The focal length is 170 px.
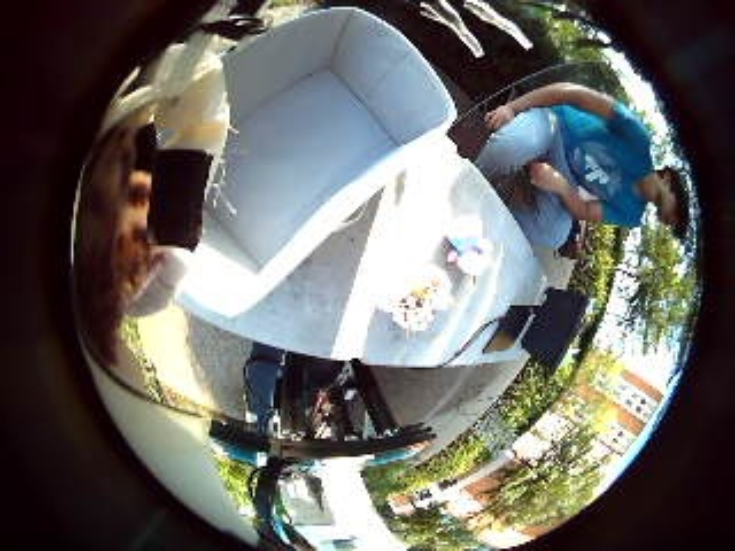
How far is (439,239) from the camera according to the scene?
0.39 m

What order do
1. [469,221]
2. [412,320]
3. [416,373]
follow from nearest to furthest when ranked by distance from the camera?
1. [412,320]
2. [469,221]
3. [416,373]

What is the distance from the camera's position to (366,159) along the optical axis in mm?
278

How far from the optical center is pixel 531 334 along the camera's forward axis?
799 millimetres

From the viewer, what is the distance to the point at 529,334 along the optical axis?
0.81m

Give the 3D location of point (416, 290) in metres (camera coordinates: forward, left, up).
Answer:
(0.334, -0.067, -0.070)

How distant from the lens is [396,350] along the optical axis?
1.432 ft

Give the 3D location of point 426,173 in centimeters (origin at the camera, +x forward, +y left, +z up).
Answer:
(34.1, -9.2, 17.4)

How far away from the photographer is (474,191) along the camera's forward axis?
1.331ft

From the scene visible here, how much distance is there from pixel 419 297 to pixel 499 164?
627 mm

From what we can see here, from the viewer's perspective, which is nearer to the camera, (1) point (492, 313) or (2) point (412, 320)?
(2) point (412, 320)

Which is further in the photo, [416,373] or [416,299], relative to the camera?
[416,373]

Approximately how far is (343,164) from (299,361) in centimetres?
51.1

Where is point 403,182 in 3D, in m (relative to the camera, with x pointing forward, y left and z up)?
(0.326, -0.040, 0.144)

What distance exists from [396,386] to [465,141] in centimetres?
195.1

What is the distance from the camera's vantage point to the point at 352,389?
636 millimetres

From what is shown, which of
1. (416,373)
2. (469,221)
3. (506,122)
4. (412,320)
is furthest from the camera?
(416,373)

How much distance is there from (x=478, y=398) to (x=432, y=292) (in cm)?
340.7

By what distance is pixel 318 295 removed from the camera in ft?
1.04

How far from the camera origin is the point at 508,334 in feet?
2.23

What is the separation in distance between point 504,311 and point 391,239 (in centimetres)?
62.1

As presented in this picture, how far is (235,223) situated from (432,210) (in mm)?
379

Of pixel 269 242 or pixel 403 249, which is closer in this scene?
pixel 269 242
